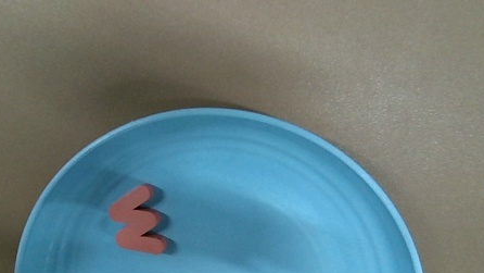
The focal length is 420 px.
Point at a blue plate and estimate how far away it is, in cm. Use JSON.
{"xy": [284, 233], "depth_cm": 20.9}
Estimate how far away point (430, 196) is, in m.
0.20
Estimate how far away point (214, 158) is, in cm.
20.4
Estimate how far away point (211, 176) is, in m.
0.21
